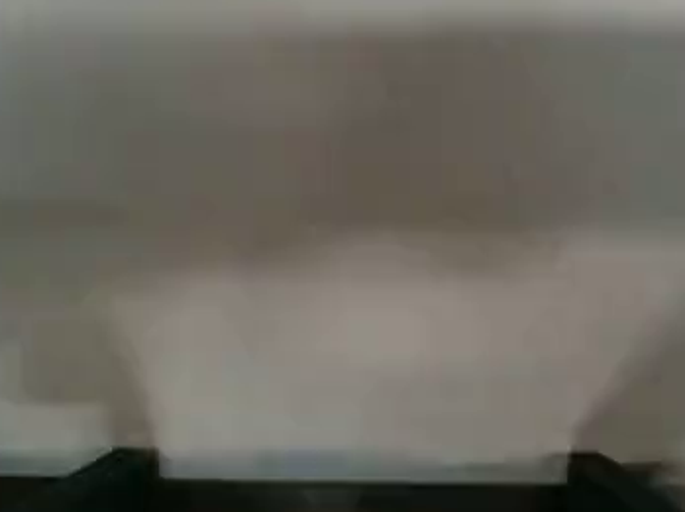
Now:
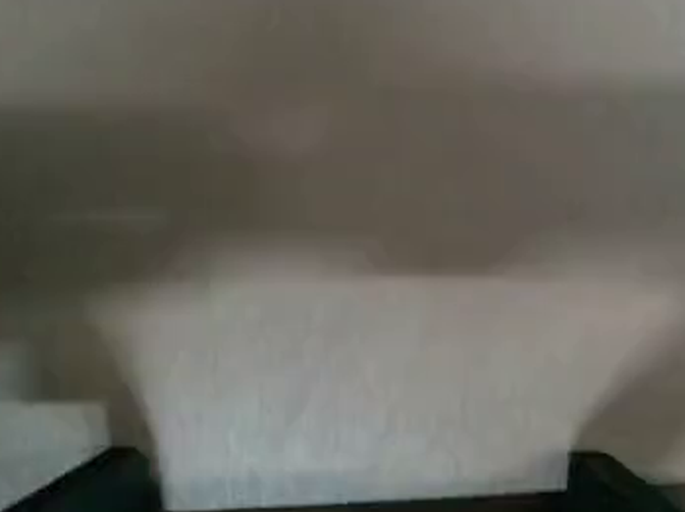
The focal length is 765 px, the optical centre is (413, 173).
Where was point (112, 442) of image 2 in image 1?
on the gripper
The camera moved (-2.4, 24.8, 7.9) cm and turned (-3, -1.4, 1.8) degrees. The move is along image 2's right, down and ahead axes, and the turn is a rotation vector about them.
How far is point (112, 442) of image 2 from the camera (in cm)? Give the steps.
In image 1: it moves with the camera, so can't triangulate
Depth by eye: about 12.9 cm
